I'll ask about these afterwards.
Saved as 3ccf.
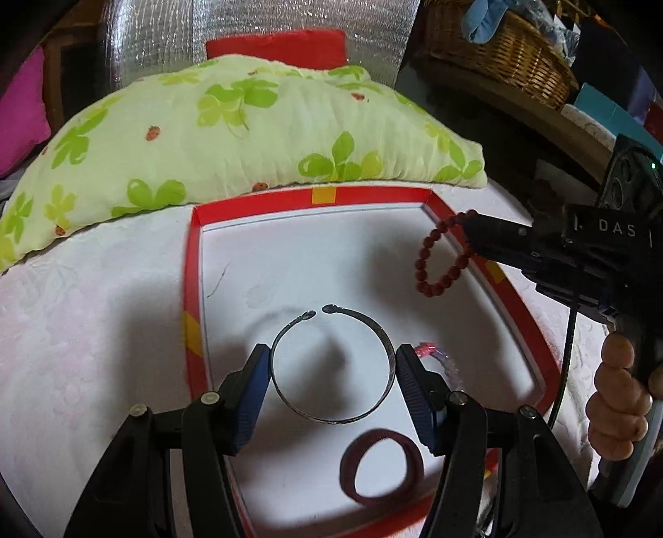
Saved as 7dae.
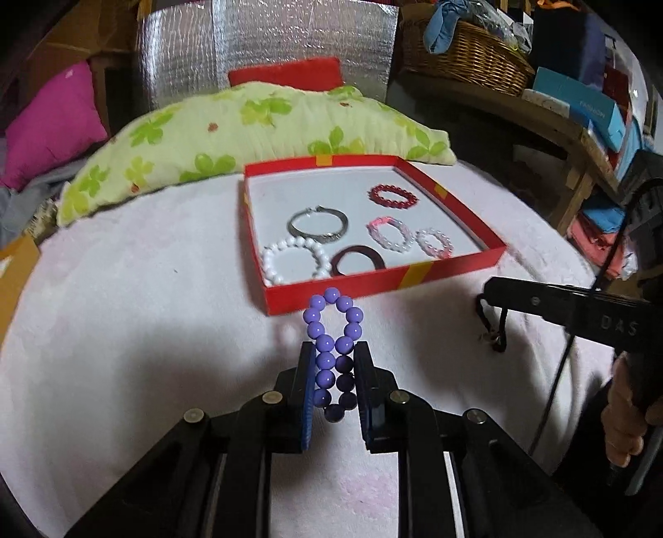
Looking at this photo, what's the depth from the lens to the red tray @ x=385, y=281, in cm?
20
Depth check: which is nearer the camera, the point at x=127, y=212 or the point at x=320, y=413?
point at x=320, y=413
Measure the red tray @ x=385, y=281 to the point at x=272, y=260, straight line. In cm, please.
10
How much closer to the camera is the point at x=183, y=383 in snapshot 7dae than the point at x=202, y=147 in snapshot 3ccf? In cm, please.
7
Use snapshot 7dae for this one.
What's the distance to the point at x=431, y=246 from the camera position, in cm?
26
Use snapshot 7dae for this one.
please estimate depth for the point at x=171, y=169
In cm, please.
33
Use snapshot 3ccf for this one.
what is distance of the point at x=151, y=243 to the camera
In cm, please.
20
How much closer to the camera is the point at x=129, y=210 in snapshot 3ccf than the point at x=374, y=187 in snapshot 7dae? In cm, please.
12
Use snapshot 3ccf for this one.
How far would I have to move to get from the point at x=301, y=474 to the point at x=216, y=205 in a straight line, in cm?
22
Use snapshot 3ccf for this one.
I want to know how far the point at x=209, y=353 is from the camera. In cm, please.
15
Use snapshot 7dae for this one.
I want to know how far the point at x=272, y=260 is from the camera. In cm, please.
22
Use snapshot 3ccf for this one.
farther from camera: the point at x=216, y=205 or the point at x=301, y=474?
point at x=216, y=205
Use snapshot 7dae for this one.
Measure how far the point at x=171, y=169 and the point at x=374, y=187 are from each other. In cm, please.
33
